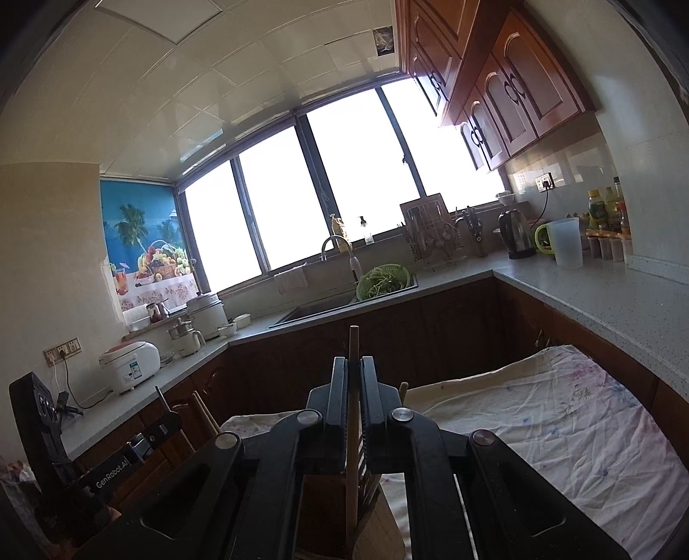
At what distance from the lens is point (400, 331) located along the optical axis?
3.899ft

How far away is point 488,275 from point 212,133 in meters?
2.143

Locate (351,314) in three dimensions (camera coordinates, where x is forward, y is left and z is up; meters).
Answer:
(1.212, -0.007, -0.087)

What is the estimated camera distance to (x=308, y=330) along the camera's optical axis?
1.270 m

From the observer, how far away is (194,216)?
210.4 cm

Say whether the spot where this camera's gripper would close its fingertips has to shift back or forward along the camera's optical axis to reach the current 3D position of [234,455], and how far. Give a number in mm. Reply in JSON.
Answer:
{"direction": "back", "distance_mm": 72}

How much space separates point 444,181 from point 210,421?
74.48 inches

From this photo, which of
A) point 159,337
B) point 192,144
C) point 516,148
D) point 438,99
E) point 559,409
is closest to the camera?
point 559,409

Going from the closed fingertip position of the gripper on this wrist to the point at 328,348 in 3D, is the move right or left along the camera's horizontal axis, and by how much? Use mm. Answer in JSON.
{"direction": "left", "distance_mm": 107}

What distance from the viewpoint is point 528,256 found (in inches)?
39.58

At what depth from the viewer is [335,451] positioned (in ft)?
0.220

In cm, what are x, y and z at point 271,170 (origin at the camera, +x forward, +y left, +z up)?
(191.1, 63.5, 100.8)

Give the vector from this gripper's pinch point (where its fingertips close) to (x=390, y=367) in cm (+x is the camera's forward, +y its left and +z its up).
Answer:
(110.8, -19.4, -30.8)

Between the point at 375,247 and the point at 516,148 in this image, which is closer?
the point at 516,148

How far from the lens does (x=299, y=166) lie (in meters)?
1.860

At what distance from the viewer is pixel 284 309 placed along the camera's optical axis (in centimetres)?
187.6

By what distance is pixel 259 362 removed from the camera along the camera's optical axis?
54.03 inches

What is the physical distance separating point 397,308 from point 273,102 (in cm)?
172.2

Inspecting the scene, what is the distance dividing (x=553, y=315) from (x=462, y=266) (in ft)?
2.497

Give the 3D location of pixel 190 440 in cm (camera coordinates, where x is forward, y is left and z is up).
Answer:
(91.7, 72.6, -66.1)

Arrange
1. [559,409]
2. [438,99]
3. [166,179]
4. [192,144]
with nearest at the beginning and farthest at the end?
[559,409] → [438,99] → [192,144] → [166,179]

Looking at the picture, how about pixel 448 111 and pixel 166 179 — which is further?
pixel 166 179

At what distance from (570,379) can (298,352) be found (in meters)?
1.191

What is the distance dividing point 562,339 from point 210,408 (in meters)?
1.451

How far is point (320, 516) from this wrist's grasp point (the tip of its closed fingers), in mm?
159

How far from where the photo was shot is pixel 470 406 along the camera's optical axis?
0.384m

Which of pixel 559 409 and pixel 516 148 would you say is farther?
pixel 516 148
